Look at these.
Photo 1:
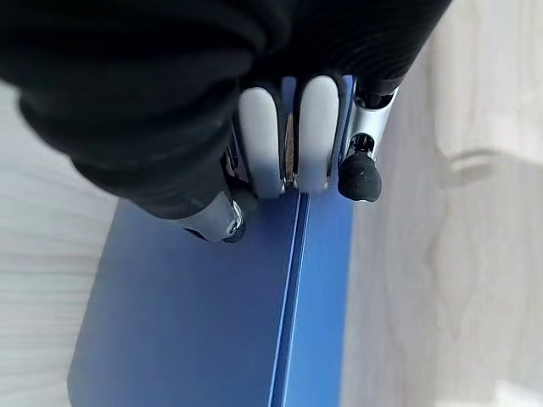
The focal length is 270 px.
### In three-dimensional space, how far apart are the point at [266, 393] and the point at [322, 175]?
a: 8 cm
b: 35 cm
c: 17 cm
a

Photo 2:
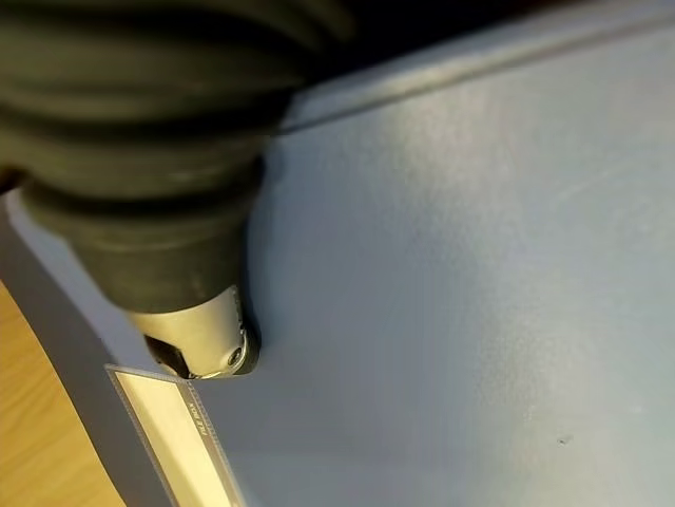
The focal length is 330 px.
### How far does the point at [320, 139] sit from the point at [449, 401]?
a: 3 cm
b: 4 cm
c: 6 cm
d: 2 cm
c

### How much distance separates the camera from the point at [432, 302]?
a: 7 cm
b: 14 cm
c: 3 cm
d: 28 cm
a

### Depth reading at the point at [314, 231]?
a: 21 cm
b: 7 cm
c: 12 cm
b

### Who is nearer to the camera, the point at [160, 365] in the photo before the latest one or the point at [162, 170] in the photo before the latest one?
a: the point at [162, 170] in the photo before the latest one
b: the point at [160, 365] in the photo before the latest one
a

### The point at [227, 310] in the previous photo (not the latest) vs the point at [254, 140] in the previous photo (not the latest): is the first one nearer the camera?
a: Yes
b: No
b

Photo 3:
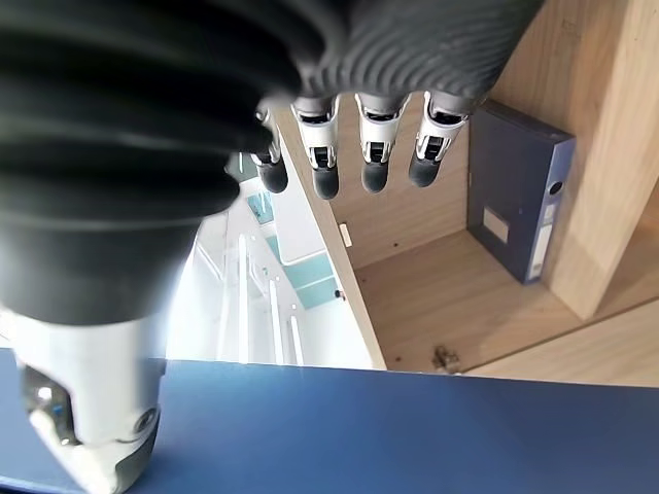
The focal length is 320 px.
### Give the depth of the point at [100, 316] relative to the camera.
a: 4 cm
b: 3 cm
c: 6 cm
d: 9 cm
c

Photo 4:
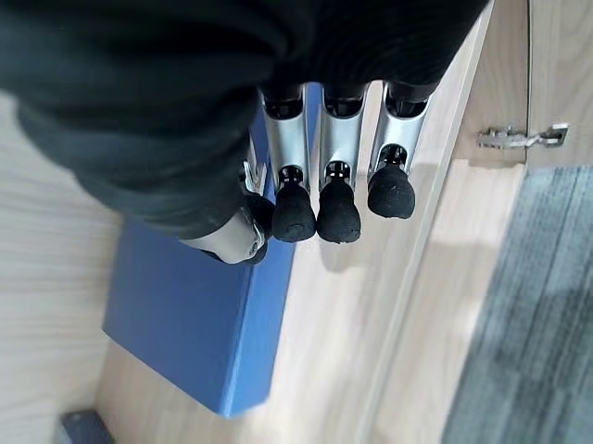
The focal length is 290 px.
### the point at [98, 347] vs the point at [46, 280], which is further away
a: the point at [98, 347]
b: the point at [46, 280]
a

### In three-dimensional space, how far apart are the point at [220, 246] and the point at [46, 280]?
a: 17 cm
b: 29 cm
b

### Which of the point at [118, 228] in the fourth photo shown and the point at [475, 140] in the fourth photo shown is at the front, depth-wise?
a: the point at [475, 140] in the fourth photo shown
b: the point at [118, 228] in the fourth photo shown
b

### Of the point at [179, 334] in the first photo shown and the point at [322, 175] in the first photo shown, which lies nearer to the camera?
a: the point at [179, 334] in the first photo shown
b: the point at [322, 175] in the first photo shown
b

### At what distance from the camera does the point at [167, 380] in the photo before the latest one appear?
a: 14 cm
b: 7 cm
a

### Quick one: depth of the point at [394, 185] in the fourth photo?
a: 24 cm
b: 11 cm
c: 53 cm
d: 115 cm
b

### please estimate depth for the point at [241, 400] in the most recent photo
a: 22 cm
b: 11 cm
a

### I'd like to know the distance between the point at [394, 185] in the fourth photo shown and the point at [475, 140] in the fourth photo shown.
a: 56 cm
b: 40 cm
b

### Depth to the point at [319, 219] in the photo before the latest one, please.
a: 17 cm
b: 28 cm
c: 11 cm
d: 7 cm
b

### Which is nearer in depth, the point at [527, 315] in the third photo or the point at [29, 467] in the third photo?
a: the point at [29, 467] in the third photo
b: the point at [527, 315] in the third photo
a

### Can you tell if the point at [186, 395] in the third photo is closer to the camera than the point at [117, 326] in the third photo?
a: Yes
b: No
b

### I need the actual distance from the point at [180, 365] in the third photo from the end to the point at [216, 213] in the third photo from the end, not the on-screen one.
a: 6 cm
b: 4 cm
b

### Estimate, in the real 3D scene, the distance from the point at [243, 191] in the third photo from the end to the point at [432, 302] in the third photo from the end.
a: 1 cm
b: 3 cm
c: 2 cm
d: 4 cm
d

